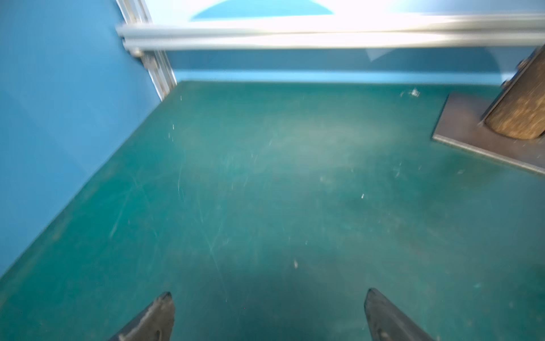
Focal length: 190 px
Query: Before grasping the dark base plate near column 471, row 138, what lateral and vertical alignment move is needed?
Result: It needs 0.252 m right and 0.029 m up.
Query: what depth is the dark base plate near column 471, row 138 at
Result: The dark base plate near column 471, row 138 sits about 0.237 m away.
